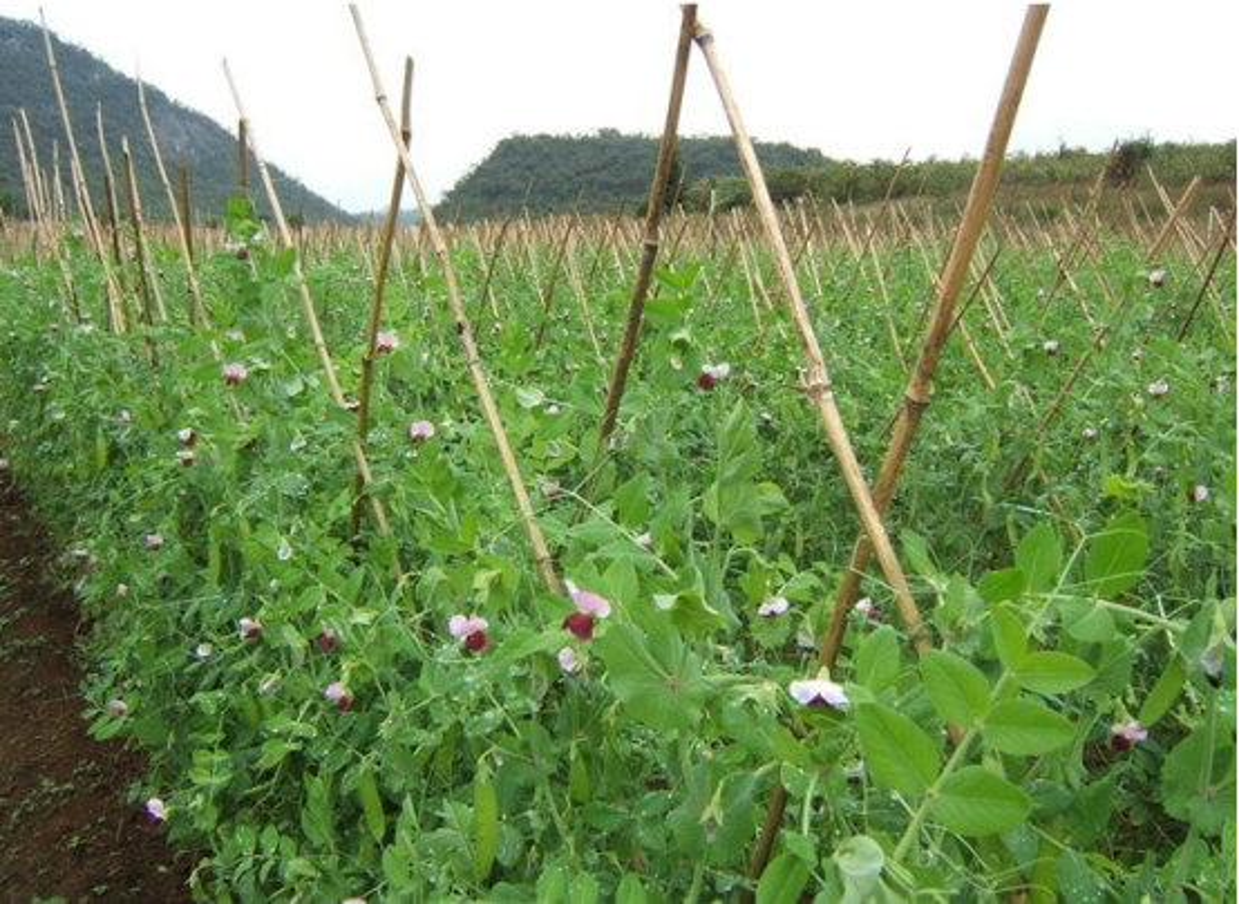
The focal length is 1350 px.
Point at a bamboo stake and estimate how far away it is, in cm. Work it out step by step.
Position in the image: (924, 388)
Edge pixels: (757, 878), (1038, 12)
Span in the image = √((1038 − 757)² + (878 − 12)²) = 910 px
True span ≈ 140.0 cm
Depth = focal length × true span ÷ span in the image = 1350 × 140.0 ÷ 910 = 207.7 cm
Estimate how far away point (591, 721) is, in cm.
256.1
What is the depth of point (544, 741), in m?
2.58
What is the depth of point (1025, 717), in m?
1.85
